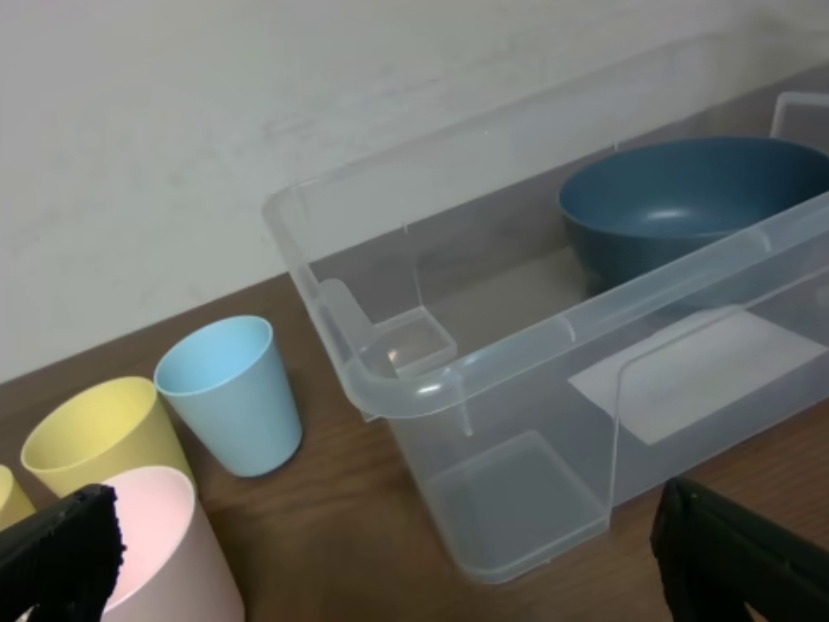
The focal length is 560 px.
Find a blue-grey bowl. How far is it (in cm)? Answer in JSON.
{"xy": [669, 196], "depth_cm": 45.1}
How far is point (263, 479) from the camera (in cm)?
36.0
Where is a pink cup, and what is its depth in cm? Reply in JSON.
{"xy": [177, 586], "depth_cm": 21.8}
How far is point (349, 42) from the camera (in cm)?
53.9
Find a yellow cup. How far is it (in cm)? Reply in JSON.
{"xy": [116, 448], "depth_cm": 29.2}
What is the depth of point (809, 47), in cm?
37.1
